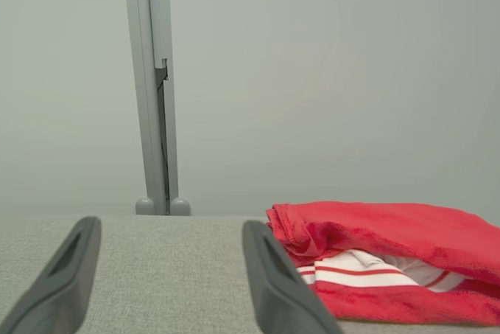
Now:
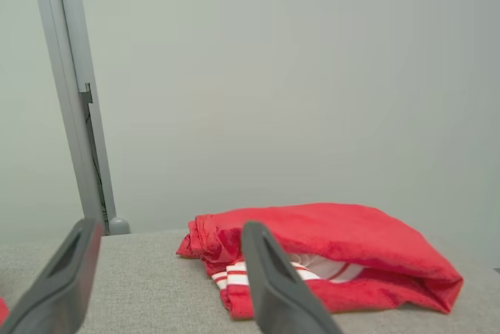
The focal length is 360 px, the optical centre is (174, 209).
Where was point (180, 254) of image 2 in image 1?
hidden
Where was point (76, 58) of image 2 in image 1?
[156, 34]
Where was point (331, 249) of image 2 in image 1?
[434, 255]
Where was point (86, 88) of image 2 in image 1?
[162, 64]
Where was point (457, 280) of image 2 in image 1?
out of view
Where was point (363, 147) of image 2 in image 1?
[453, 146]
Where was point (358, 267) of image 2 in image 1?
[460, 277]
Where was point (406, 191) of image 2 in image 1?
[494, 199]
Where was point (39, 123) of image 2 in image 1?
[112, 98]
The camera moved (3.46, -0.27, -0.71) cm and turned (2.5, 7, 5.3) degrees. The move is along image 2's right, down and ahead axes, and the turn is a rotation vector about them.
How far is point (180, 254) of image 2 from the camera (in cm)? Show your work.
Same point in image 1: hidden, so can't triangulate
Estimated depth ≈ 35.6 cm
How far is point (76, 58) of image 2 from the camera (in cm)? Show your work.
Same point in image 1: (156, 34)
Lens distortion: small
With the camera's turn undone = (156, 34) rotated by (-2.5, -7, -5.3) degrees = (97, 55)
Shift in x = 97 - 76 = 21 px
Pixels from centre = 97 - 174 = -77 px
Depth = (focal length × move right - pixels from centre × move ahead) / shift = (360 × 3.46 - (-77) × (-0.71)) / 21 = (1245.6 - 54.67) / 21 = 1190.93 / 21 = 56.7 cm
